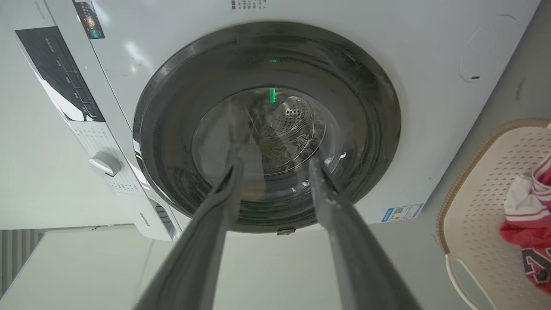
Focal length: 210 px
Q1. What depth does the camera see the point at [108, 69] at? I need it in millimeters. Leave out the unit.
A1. 317

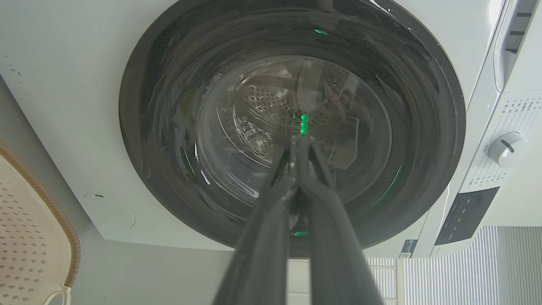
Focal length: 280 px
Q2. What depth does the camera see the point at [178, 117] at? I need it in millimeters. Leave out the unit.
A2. 426

